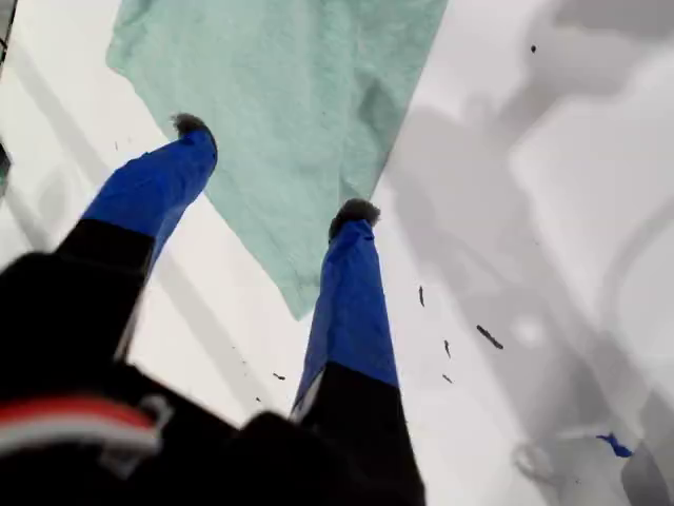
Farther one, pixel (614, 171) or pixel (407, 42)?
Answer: pixel (407, 42)
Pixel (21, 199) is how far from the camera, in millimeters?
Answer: 474 mm
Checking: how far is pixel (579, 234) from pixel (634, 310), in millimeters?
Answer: 40 mm
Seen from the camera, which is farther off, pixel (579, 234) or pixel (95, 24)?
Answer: pixel (95, 24)
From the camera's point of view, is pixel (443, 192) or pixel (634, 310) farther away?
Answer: pixel (443, 192)
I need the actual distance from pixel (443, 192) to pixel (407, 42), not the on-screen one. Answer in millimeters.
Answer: 76 mm
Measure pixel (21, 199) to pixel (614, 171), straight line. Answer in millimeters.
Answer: 476 mm
